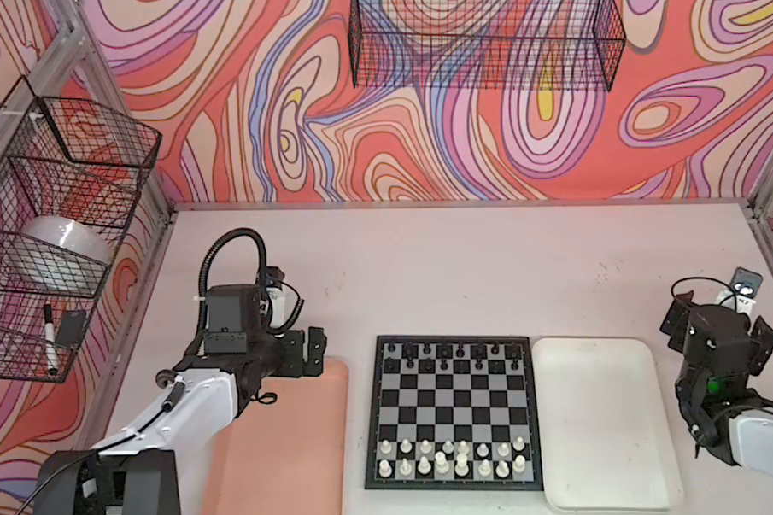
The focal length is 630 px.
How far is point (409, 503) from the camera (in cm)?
86.6
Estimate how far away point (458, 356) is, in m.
1.00
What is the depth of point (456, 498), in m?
0.87
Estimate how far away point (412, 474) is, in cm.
87.3
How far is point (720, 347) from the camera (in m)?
0.68
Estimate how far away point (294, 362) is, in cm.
84.0
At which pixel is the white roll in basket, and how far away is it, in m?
(53, 254), 0.710 m
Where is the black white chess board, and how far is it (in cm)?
(448, 412), 93.8 cm
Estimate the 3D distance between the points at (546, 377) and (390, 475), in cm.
29.3
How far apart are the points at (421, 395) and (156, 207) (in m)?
0.67
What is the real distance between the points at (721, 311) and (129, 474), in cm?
62.2
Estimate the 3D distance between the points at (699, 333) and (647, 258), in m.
0.47
